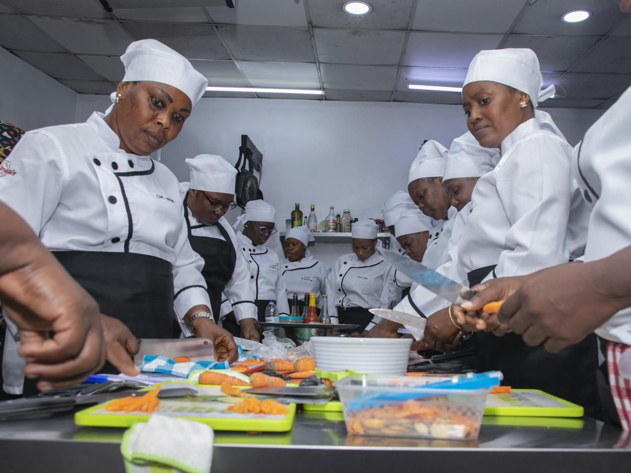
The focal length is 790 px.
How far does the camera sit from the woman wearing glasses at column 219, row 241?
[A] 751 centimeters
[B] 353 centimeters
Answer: B
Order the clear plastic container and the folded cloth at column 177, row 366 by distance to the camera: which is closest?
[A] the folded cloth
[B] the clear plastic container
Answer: B
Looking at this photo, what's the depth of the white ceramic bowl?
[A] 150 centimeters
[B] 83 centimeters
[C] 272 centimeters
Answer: A
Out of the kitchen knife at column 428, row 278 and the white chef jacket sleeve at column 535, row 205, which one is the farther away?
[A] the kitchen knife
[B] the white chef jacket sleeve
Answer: B
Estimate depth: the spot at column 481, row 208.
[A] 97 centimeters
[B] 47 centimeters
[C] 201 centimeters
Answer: C
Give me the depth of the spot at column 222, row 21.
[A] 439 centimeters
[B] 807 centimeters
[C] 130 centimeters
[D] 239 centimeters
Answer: A
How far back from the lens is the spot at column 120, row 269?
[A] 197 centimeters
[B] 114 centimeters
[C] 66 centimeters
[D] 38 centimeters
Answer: A
